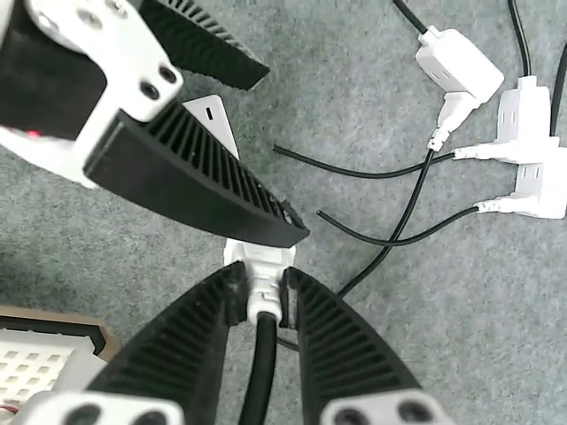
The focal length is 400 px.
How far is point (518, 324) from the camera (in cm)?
32.6
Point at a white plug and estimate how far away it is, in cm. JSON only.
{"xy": [523, 142], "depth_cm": 26.2}
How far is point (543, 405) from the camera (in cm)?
35.2
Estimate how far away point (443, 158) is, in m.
0.273
